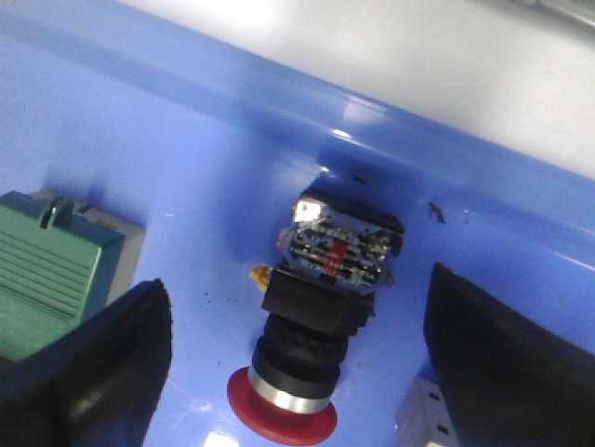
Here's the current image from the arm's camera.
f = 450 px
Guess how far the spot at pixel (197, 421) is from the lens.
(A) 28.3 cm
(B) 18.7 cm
B

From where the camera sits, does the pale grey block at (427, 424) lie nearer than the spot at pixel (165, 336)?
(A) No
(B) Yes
A

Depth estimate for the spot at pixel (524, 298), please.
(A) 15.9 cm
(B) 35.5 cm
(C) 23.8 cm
A

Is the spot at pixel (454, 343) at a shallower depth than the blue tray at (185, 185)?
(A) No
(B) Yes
B

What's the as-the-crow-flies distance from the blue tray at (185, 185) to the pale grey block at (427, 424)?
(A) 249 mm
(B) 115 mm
B

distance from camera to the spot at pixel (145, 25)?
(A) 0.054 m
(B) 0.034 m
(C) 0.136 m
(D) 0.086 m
C

